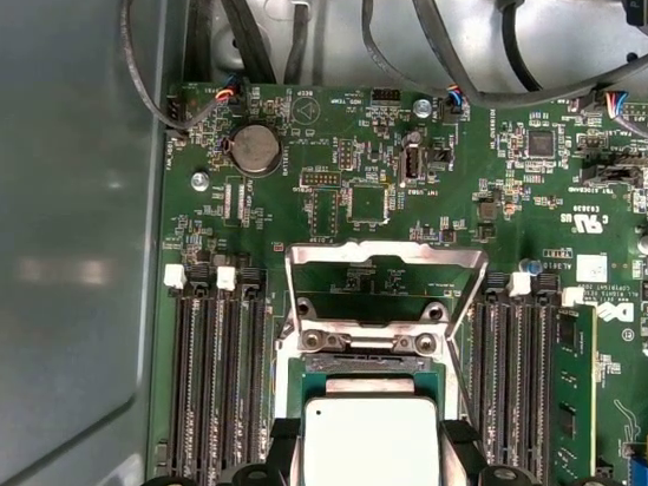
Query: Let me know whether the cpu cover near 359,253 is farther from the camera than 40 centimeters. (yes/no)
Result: No.
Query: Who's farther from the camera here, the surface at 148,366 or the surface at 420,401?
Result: The surface at 148,366.
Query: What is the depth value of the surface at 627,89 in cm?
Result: Approximately 21.1 centimeters.
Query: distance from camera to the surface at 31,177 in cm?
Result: Its depth is about 12.1 centimeters.
